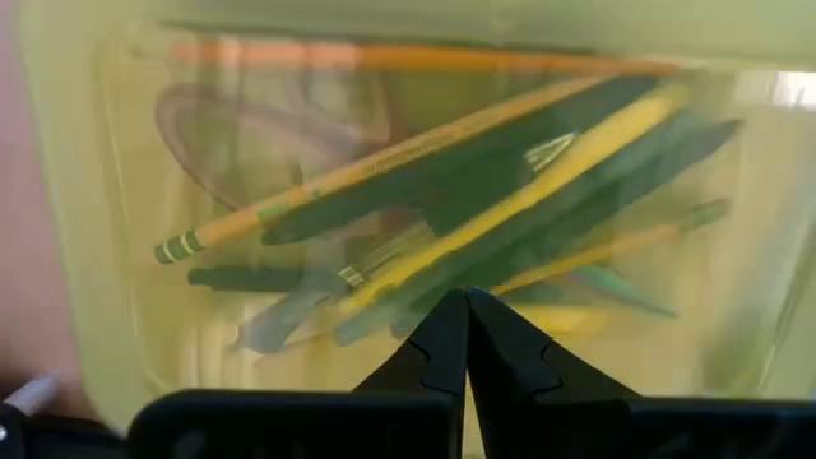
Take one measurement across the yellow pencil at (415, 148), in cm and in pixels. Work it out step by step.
True size ~ 19.2 cm
Endpoints: (155, 257), (588, 76)
Size in pixels = sqrt((588 - 155)**2 + (257 - 76)**2) = 469 px
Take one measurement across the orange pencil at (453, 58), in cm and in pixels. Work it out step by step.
True size ~ 18.9 cm
Endpoints: (172, 50), (676, 65)
Size in pixels = sqrt((676 - 172)**2 + (65 - 50)**2) = 504 px
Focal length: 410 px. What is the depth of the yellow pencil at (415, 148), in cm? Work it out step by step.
Depth = focal length * true size / size in pixels = 410 * 19.2 / 469 = 16.8 cm
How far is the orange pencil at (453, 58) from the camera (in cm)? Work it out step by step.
Depth = focal length * true size / size in pixels = 410 * 18.9 / 504 = 15.4 cm
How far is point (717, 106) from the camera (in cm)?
16.1
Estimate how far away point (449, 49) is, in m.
0.151
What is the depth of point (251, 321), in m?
0.188
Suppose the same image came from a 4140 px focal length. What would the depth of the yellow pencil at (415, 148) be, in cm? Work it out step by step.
Depth = focal length * true size / size in pixels = 4140 * 19.2 / 469 = 169.5 cm
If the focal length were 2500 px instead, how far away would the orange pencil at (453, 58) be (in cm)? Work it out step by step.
Depth = focal length * true size / size in pixels = 2500 * 18.9 / 504 = 93.8 cm
